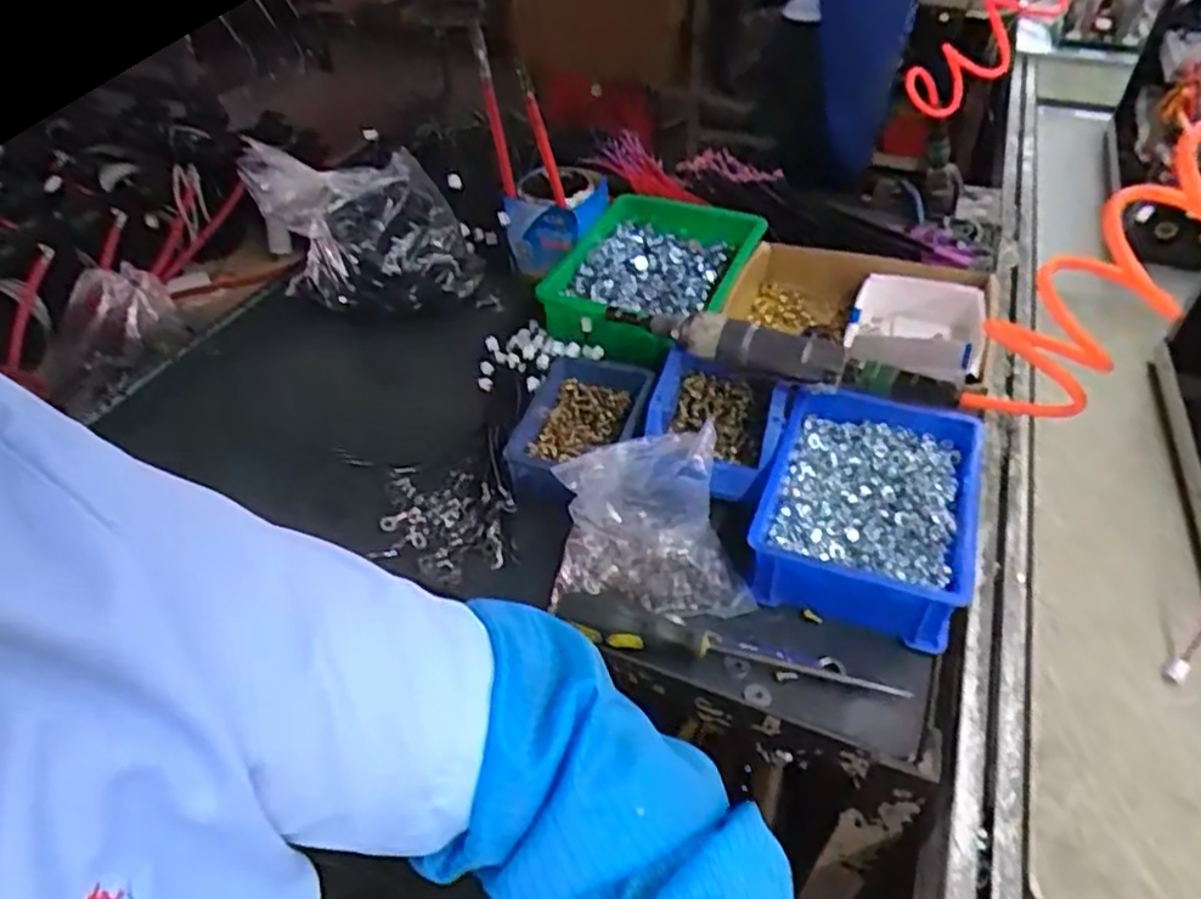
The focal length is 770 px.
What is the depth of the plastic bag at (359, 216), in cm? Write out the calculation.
Edges: (244, 140), (480, 286)
True size ≈ 29.6 cm
Size in the image = √((480 − 244)² + (286 − 140)²) = 278 px
Depth = focal length × true size / size in the image = 770 × 29.6 / 278 = 82.0 cm
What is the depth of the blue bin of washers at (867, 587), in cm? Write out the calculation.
Edges: (912, 405), (845, 623)
True size ≈ 17.8 cm
Size in the image = √((912 − 845)² + (623 − 405)²) = 228 px
Depth = focal length × true size / size in the image = 770 × 17.8 / 228 = 60.1 cm
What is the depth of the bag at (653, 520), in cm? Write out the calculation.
Edges: (551, 601), (756, 601)
True size ≈ 15.7 cm
Size in the image = 756 − 551 = 205 px
Depth = focal length × true size / size in the image = 770 × 15.7 / 205 = 59.0 cm
